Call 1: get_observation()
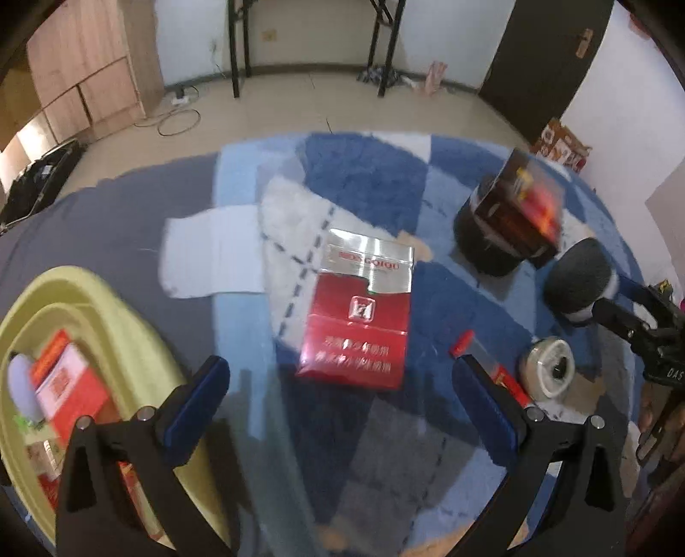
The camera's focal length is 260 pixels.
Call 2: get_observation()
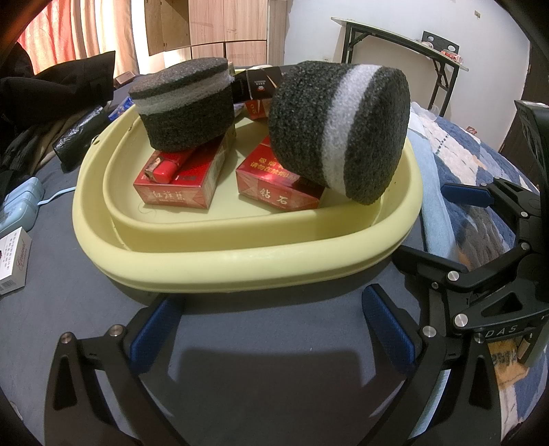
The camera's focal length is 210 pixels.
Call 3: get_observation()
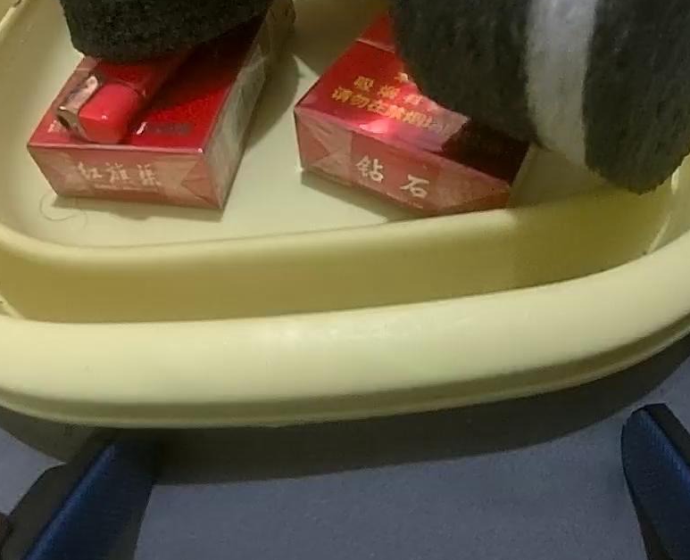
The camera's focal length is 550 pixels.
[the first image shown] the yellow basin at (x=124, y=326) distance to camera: 4.8 inches
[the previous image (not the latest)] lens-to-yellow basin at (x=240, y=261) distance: 2.9 inches
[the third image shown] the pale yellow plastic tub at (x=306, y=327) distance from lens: 3.0 inches
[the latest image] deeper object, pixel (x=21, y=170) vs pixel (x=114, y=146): pixel (x=21, y=170)
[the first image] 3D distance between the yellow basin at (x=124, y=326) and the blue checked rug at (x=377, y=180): 8.6 inches
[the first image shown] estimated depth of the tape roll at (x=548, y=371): 5.1 inches
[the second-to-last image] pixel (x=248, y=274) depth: 2.8 inches
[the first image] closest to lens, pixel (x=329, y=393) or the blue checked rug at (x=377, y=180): pixel (x=329, y=393)
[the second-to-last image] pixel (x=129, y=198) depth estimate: 5.5 inches
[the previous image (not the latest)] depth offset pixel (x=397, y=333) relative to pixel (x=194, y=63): -1.3 inches
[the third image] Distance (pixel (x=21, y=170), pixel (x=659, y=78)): 6.7 inches
